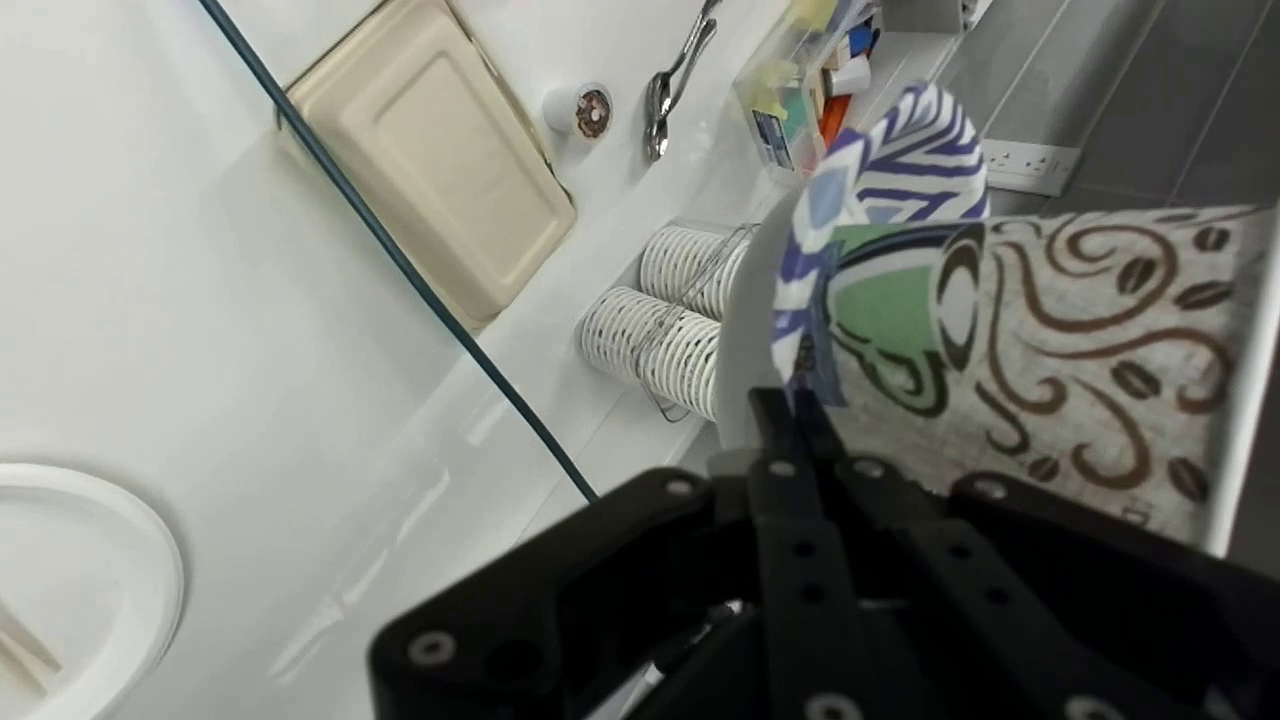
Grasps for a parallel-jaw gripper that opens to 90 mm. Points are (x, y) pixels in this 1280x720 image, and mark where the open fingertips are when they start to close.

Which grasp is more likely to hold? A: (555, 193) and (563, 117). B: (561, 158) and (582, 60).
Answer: B

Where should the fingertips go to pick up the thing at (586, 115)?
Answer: [[567, 147], [575, 69]]

